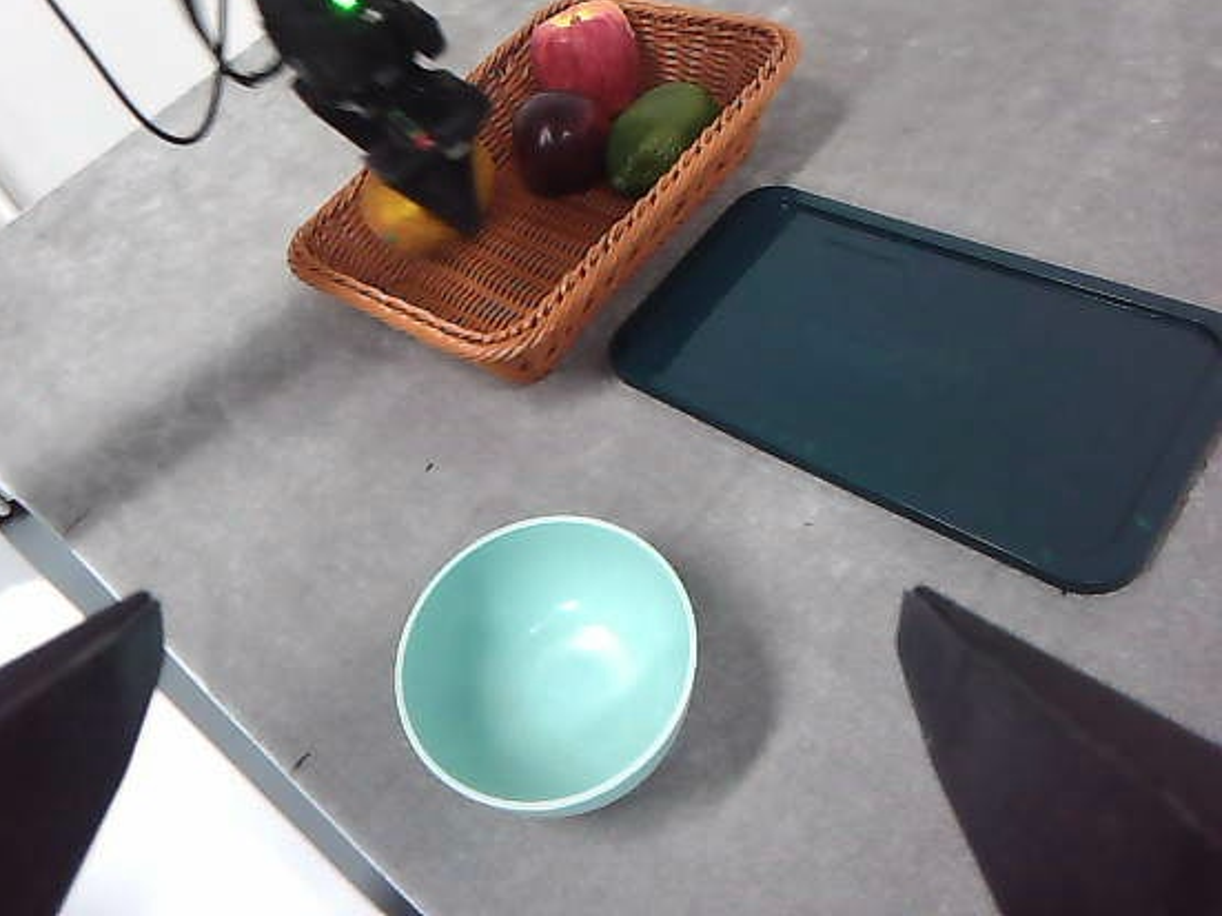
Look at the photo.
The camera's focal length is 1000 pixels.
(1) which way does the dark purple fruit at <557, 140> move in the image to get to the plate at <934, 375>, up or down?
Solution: down
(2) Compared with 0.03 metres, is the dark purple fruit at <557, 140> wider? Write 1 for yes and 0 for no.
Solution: 1
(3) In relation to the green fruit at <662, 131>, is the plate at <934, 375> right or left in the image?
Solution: right
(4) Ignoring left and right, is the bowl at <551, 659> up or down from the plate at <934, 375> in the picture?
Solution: down
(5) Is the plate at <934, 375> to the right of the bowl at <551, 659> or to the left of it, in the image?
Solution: right
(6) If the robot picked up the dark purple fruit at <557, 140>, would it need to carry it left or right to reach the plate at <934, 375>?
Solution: right
